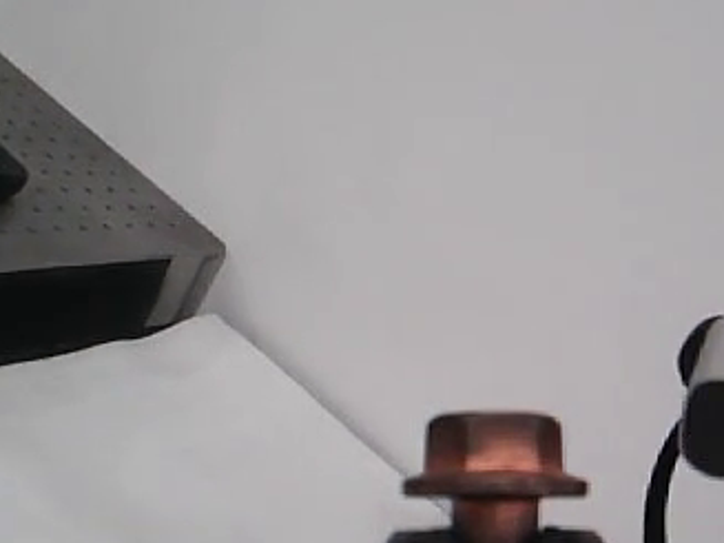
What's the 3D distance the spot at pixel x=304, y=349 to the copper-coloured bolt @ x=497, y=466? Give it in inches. approx 33 inches
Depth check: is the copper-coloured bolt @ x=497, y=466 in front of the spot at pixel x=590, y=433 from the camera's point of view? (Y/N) Y
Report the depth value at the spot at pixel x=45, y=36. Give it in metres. Roughly 1.09 metres from the viewpoint.
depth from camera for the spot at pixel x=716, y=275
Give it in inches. Looks like 30 inches.
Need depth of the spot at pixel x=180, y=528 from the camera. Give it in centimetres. Looks like 72 centimetres.
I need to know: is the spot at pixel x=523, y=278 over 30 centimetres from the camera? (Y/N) Y
